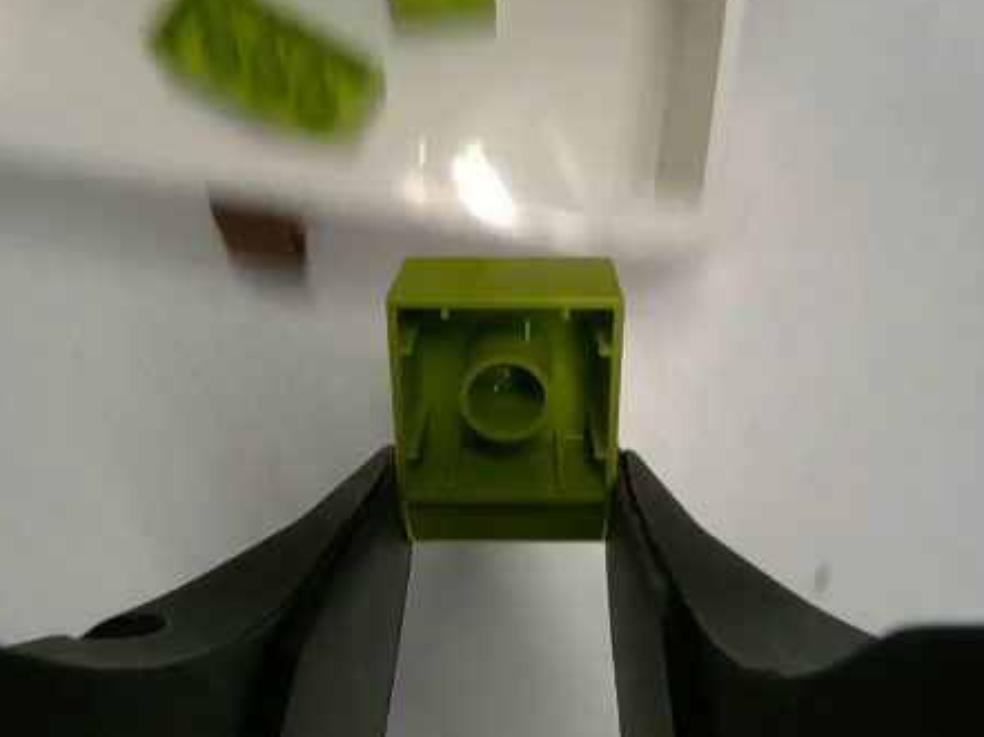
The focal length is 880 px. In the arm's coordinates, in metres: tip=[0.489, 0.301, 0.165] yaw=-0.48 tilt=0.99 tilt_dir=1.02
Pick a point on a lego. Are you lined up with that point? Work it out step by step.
Lego: at (506, 346)
Where the gripper would land if it went straight down: (511, 468)
Offset right in the picture ≈ -0.003 m
Offset up in the picture ≈ 0.018 m
Picture right, in the arm's axes = (cos(yaw), sin(yaw)) = (cos(-0.48), sin(-0.48)) = (0.887, -0.462)
Picture up, in the arm's axes = (-sin(yaw), cos(yaw)) = (0.462, 0.887)
Move = offset right * picture right + offset up * picture up = -0.003 * (0.887, -0.462) + 0.018 * (0.462, 0.887) = (0.006, 0.017) m
Goal = tip + move = (0.489, 0.301) + (0.006, 0.017) = (0.495, 0.318) m
Length of the move = sqrt(0.006^2 + 0.017^2) = 0.018 m
Lined up (within 0.02 m)? 0.018 < 0.02, so yes
